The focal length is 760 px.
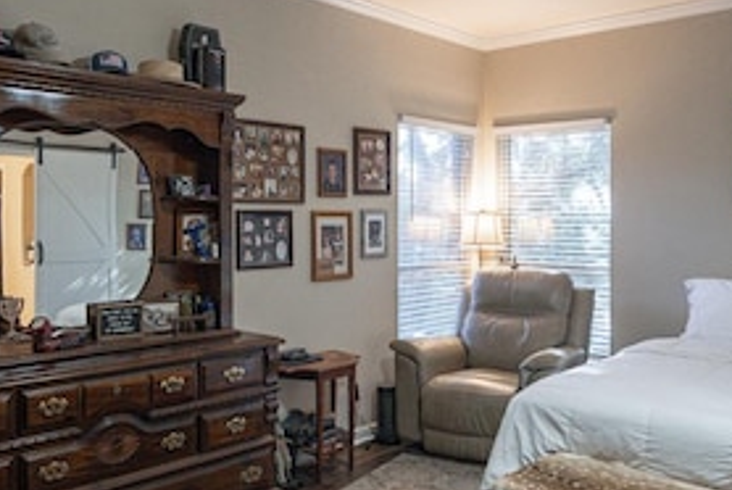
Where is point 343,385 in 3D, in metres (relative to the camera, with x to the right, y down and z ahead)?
(-0.14, 0.87, 4.72)

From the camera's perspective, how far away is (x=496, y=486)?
2673 mm

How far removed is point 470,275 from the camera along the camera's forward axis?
5.76 metres

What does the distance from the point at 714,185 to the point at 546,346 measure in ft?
4.71

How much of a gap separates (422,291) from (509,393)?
1.24m

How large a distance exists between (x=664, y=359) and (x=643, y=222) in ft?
5.47

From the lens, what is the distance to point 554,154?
17.7 feet

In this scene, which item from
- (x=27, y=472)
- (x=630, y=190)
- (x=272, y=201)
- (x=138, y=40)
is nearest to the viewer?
(x=27, y=472)

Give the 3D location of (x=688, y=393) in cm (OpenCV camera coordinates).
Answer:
(120, 55, 283)

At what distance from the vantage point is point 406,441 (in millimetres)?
4726

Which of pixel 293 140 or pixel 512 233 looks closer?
pixel 293 140

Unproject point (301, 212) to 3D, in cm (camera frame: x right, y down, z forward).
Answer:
(-37, -19, 441)

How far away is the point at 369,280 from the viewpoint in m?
4.88

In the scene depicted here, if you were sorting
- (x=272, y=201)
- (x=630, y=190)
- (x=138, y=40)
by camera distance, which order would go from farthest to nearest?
1. (x=630, y=190)
2. (x=272, y=201)
3. (x=138, y=40)

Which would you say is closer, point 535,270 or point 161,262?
point 161,262

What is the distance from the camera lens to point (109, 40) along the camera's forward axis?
11.5 feet

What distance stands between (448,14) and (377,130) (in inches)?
36.1

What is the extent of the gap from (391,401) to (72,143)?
2.52 metres

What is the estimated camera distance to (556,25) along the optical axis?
521 cm

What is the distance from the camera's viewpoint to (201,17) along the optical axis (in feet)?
12.6

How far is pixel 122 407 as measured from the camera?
3.03 metres

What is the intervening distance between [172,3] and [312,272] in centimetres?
167
